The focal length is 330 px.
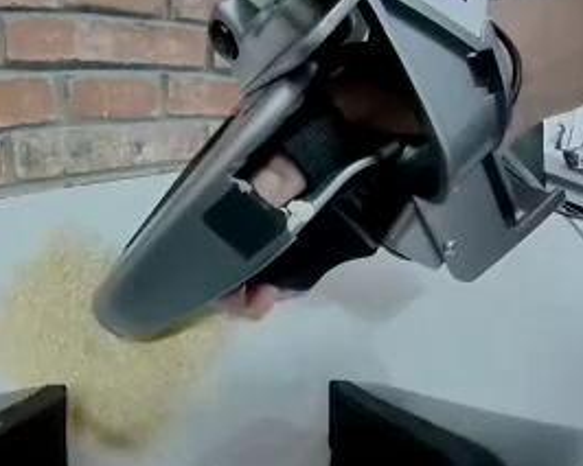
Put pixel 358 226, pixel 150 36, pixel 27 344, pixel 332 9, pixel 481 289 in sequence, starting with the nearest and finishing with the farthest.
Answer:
pixel 332 9
pixel 27 344
pixel 358 226
pixel 481 289
pixel 150 36

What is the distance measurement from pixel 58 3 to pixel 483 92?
35.9 centimetres

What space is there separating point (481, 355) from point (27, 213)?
1.203 ft

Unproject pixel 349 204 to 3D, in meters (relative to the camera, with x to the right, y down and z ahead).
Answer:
(0.028, -0.013, 0.161)

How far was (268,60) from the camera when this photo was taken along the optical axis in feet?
0.383

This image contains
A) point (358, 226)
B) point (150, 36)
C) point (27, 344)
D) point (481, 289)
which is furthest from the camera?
point (150, 36)

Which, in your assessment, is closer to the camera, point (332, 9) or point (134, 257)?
point (332, 9)

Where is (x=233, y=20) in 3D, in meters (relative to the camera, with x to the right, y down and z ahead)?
(-0.020, -0.089, 0.123)

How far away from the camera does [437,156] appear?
99mm

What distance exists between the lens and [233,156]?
9.9 centimetres

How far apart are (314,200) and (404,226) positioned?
0.043 m

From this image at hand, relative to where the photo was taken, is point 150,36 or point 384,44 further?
point 150,36

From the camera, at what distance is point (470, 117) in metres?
0.100

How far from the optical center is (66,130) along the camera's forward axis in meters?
0.285

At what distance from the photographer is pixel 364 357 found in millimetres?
171

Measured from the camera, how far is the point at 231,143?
99 mm

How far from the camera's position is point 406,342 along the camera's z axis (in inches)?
7.47

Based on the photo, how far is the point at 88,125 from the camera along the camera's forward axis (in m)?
0.302

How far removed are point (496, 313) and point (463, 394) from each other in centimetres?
10.1

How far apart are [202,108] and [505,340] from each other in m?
0.400

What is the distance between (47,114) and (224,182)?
295 millimetres

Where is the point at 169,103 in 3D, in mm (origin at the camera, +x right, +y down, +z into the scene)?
(-143, -160, 367)
